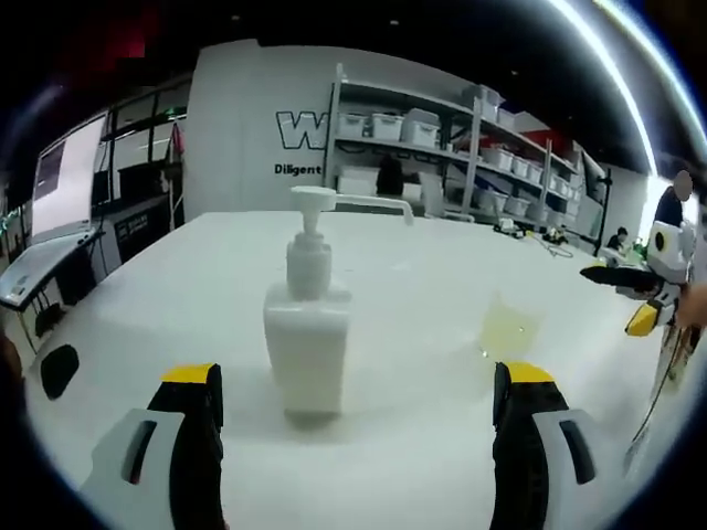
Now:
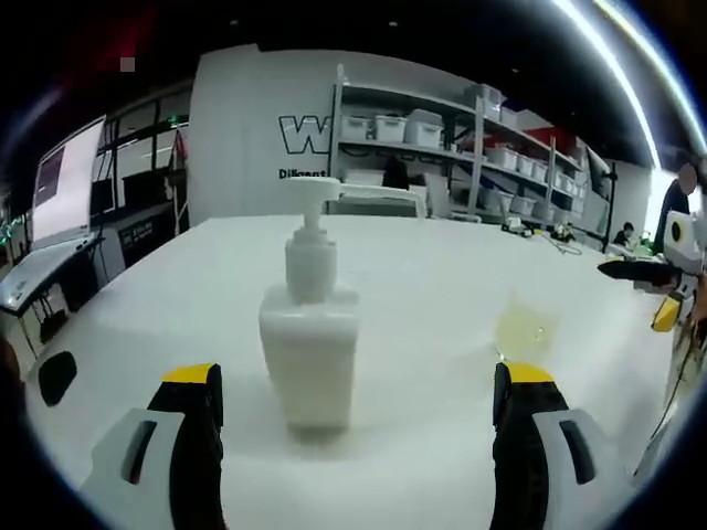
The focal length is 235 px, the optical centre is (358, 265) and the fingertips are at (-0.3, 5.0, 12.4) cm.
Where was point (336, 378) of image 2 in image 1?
[330, 370]
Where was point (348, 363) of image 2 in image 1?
[340, 356]
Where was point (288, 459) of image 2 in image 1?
[286, 444]
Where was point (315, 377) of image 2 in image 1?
[312, 366]
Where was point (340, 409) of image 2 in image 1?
[334, 398]
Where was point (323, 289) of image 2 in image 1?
[318, 289]
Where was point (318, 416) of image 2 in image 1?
[314, 405]
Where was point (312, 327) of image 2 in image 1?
[309, 321]
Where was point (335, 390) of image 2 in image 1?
[329, 381]
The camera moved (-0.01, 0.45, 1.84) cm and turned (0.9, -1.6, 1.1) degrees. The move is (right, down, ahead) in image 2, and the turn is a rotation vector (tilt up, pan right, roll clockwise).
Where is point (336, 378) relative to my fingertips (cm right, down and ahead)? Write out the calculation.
Match in image 1: (330, 370)
Lens distortion: small
With the camera's turn undone = (330, 370) rotated by (-0.9, 1.6, -1.1) degrees = (339, 375)
Disparity in x = 339 - 336 = 3 px, too small to triangulate
Estimated depth ≈ 13.3 cm
Right of the camera ≈ -1.4 cm
Down from the camera ≈ 6.9 cm
Offset = (right, down, depth) - fingertips = (-1.4, 6.9, 13.3) - (-0.3, 5.0, 12.4) = (-1.1, 1.9, 0.9) cm
Would the fingertips close on that exact spot? no
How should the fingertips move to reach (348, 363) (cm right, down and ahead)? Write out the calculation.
Match in image 1: (340, 356)
Lens distortion: small
With the camera's turn undone = (340, 356) rotated by (-0.9, 1.6, -1.1) degrees = (348, 360)
Disparity in y = 360 - 363 = -3 px, too small to triangulate
Estimated depth ≈ 12.9 cm
Right of the camera ≈ -0.6 cm
Down from the camera ≈ 5.7 cm
Offset = (right, down, depth) - fingertips = (-0.6, 5.7, 12.9) - (-0.3, 5.0, 12.4) = (-0.3, 0.7, 0.5) cm
Would the fingertips close on that exact spot? yes
